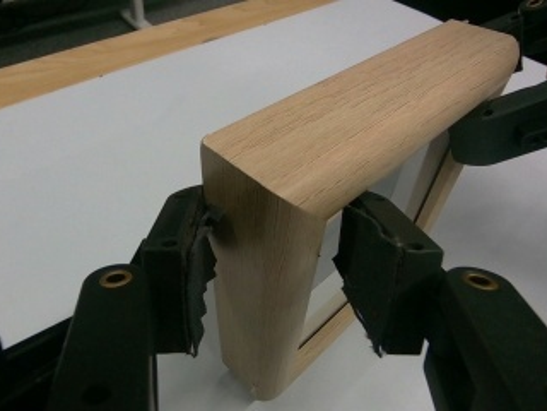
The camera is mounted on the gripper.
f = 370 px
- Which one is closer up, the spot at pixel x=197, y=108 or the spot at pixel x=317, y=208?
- The spot at pixel x=317, y=208.
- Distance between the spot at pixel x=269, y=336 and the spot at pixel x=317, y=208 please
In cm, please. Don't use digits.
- Five centimetres.
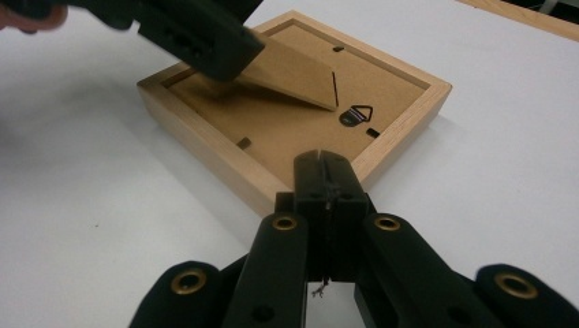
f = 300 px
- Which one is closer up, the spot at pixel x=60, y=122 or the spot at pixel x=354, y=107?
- The spot at pixel x=354, y=107.
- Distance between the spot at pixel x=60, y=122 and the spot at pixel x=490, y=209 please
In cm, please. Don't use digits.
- Twenty-four centimetres.
